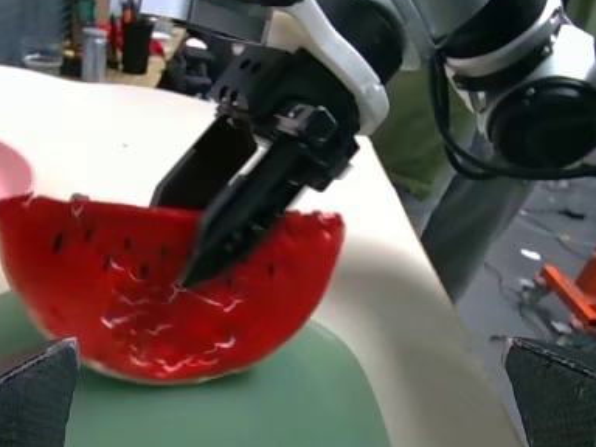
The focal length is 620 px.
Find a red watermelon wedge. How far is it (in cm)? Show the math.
Position in the image: (92, 266)
Edge pixels: (10, 281), (317, 303)
Apparent size = √((317 − 10)² + (303 − 281)²) = 308 px
Actual size ≈ 13.5 cm
Distance from the camera = focal length × actual size ÷ apparent size = 620 × 13.5 ÷ 308 = 27.2 cm
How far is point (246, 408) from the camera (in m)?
0.283
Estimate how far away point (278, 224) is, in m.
0.256
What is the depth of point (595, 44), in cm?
32.5
